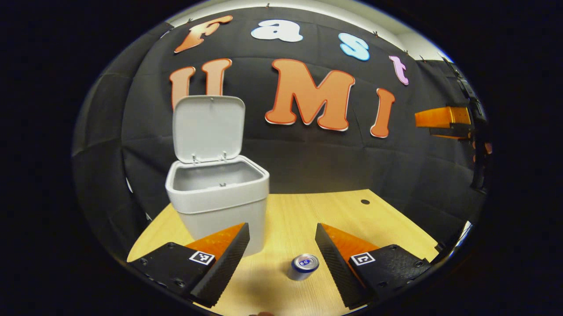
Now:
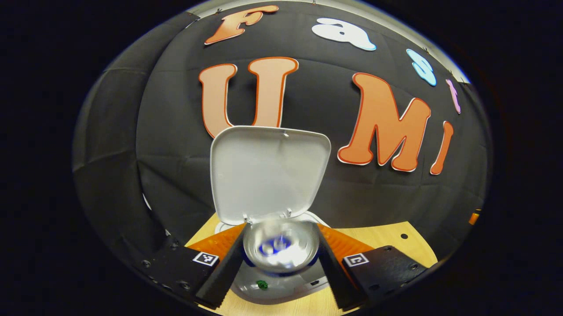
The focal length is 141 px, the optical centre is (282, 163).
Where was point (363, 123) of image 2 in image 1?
[282, 93]
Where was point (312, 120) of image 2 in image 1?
[243, 96]
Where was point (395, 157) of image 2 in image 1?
[319, 117]
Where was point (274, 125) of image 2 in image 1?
hidden
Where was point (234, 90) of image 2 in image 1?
[193, 84]
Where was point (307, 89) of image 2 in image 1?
[239, 77]
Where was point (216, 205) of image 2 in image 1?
[176, 146]
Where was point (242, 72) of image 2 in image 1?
[198, 71]
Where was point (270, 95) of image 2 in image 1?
[214, 84]
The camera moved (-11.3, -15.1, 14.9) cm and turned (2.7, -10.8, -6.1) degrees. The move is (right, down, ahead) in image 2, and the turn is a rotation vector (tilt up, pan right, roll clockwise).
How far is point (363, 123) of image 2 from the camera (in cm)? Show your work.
Match in image 1: (282, 93)
Lens distortion: too large to triangulate
Estimated depth ≈ 35.2 cm
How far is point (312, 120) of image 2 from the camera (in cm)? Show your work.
Match in image 1: (243, 96)
Lens distortion: too large to triangulate
Estimated depth ≈ 37.2 cm
